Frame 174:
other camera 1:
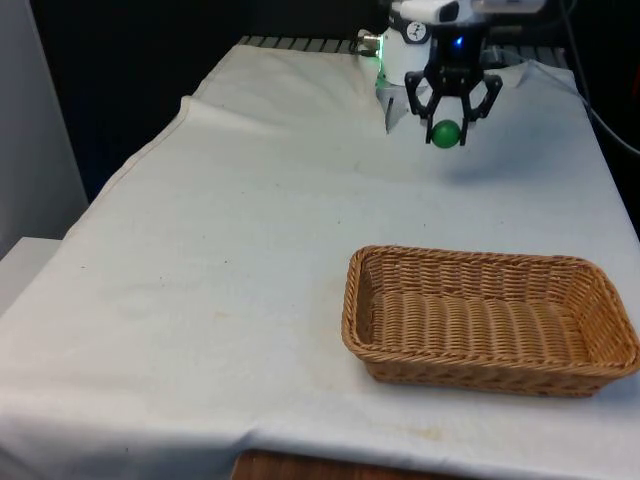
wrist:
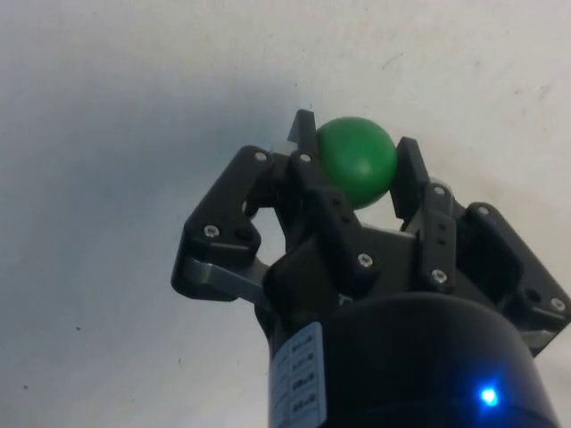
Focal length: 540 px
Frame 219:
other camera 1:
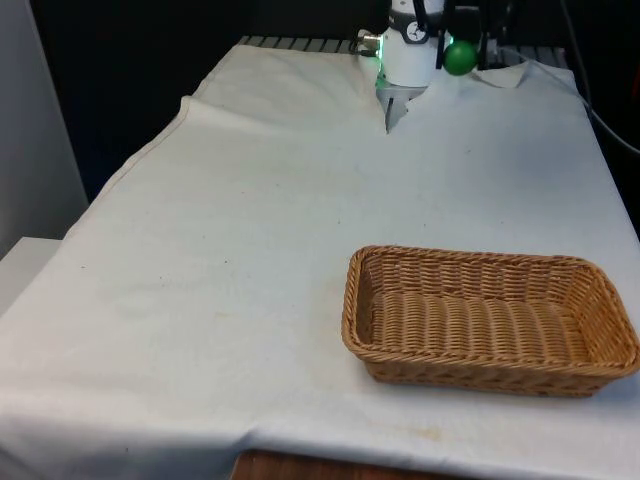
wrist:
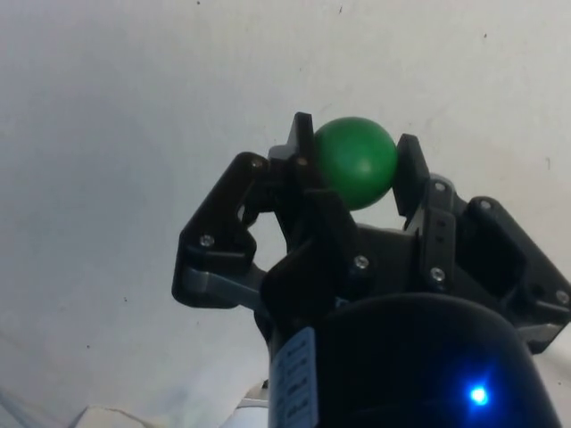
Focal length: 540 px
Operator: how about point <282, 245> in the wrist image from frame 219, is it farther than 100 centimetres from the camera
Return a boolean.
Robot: False
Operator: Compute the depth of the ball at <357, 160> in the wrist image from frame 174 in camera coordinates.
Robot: Measured from the camera, the ball at <357, 160> in the wrist image from frame 174 is 20.2 centimetres away.
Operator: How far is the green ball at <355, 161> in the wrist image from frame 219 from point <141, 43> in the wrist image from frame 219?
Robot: The distance of the green ball at <355, 161> in the wrist image from frame 219 from point <141, 43> in the wrist image from frame 219 is about 31.6 centimetres.
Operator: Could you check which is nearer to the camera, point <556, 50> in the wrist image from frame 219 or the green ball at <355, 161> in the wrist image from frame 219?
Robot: In the comparison between point <556, 50> in the wrist image from frame 219 and the green ball at <355, 161> in the wrist image from frame 219, the closer to the camera is the green ball at <355, 161> in the wrist image from frame 219.
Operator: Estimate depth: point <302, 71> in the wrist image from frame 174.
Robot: In camera coordinates, point <302, 71> in the wrist image from frame 174 has a depth of 31.8 centimetres.
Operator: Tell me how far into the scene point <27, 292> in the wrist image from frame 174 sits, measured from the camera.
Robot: The depth of point <27, 292> in the wrist image from frame 174 is 40.2 centimetres.
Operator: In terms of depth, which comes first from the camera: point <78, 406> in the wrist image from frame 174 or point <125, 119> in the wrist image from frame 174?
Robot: Depth-wise, of point <78, 406> in the wrist image from frame 174 and point <125, 119> in the wrist image from frame 174, the nearer is point <125, 119> in the wrist image from frame 174.
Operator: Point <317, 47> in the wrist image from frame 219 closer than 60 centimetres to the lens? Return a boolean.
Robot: True
